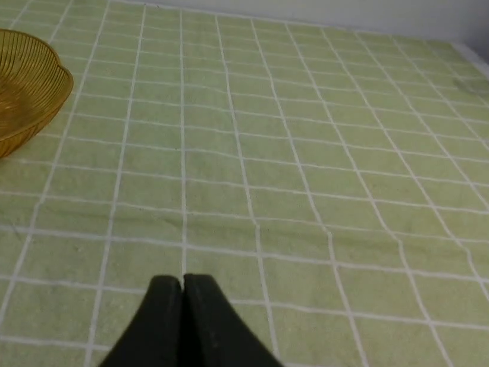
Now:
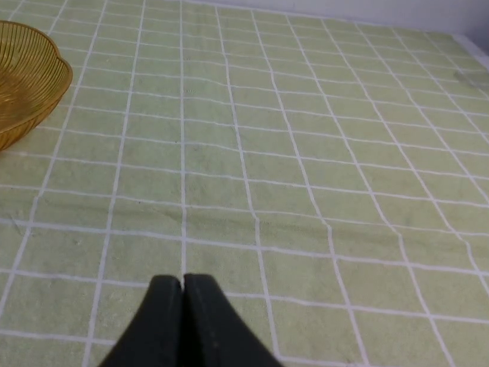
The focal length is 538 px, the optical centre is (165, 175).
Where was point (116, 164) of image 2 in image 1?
[116, 171]
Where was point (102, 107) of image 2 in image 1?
[103, 115]
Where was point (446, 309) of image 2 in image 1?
[447, 315]
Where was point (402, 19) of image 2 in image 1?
[401, 27]
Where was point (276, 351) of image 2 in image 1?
[277, 355]
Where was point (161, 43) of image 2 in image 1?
[161, 51]
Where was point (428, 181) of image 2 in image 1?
[428, 187]
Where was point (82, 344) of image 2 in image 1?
[83, 350]
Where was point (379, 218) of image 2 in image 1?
[379, 225]
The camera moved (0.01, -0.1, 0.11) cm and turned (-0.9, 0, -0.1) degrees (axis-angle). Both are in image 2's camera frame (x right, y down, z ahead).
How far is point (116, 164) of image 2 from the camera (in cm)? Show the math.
Match in image 1: (116, 171)
Lens distortion: small
Without the rotation = (116, 171) rotated by (0.9, 0, 0.1) degrees = (116, 162)
Shift in y = 162 - 164 = -2 px, too small to triangulate
Depth ≈ 40.7 cm
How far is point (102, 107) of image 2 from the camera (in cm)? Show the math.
Match in image 1: (103, 115)
Lens distortion: small
Without the rotation = (103, 115) rotated by (0.9, 0, 0.1) degrees = (103, 106)
Shift in x = 103 - 102 = 1 px, too small to triangulate
Depth ≈ 47.6 cm
